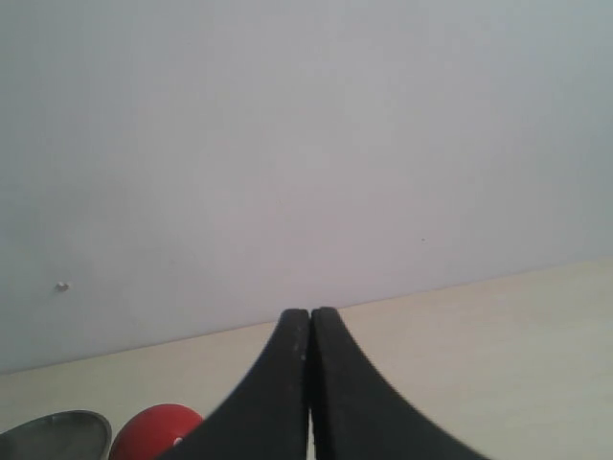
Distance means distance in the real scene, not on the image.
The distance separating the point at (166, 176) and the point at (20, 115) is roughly 19.7cm.
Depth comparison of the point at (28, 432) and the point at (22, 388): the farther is the point at (22, 388).
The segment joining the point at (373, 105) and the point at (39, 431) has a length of 55.4cm.
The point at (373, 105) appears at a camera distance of 60.0cm.
